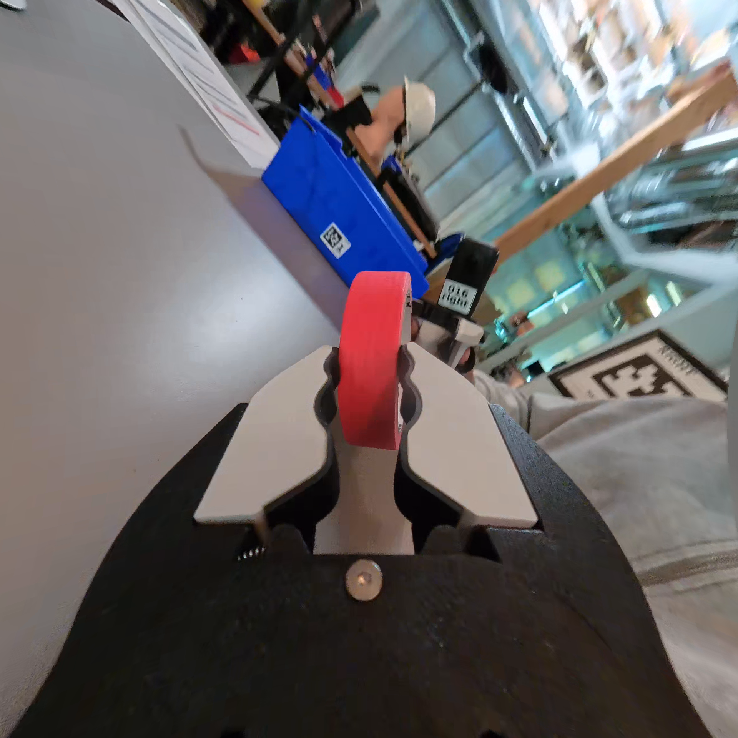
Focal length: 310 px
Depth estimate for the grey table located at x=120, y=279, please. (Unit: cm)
17.6 cm
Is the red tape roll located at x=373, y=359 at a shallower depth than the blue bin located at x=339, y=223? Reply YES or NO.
YES
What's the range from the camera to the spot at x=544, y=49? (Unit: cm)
348.0 cm
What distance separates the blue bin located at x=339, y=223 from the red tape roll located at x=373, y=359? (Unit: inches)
14.7 in
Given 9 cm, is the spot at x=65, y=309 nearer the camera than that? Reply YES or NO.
NO
